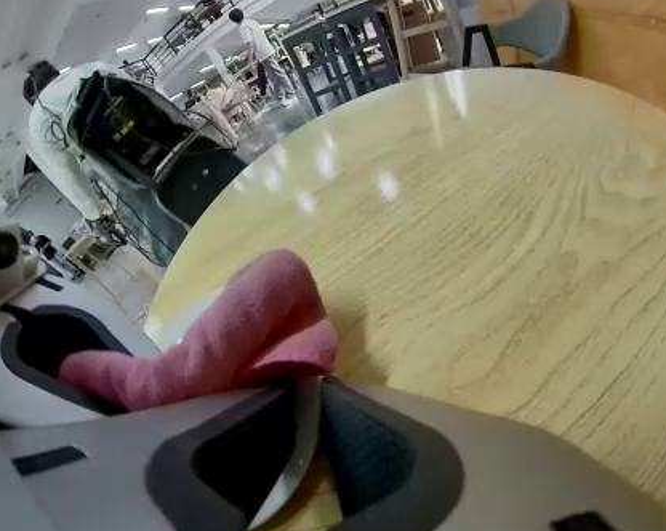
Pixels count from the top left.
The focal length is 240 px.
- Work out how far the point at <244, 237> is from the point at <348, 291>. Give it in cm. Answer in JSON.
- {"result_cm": 14}
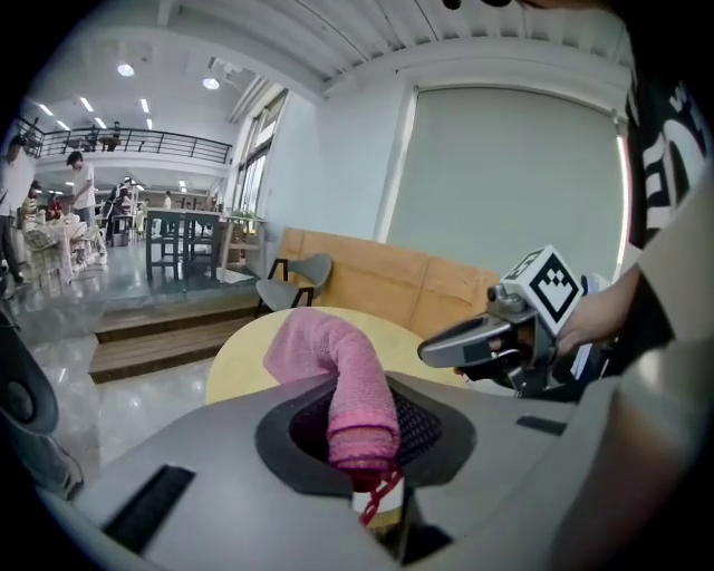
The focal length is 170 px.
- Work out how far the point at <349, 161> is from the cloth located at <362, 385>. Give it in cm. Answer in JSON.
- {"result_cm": 167}
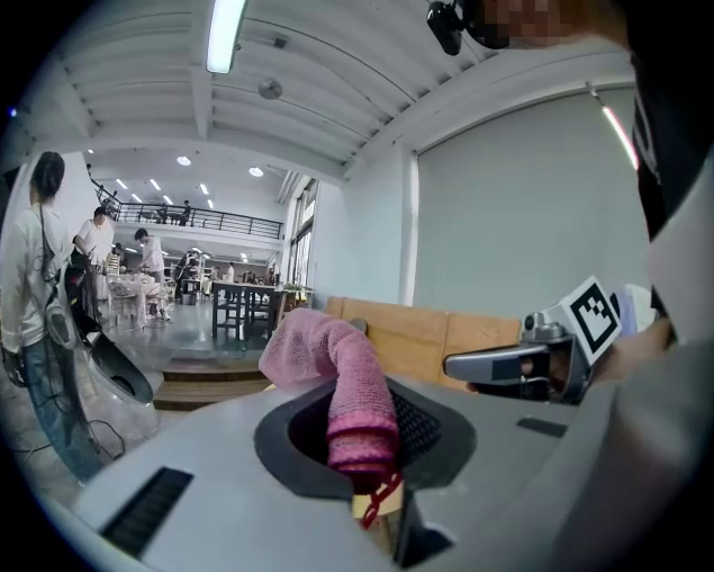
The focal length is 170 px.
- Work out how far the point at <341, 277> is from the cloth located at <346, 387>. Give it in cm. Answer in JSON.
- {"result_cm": 209}
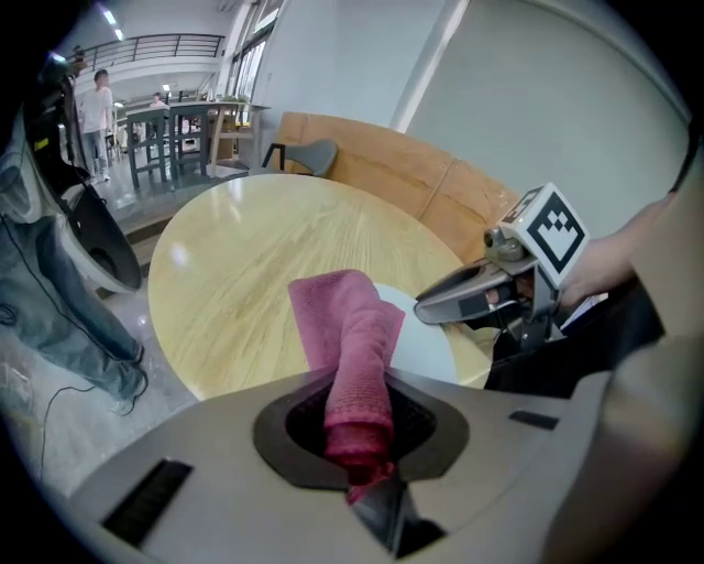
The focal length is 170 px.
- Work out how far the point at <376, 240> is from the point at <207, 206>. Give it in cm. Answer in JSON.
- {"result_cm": 31}
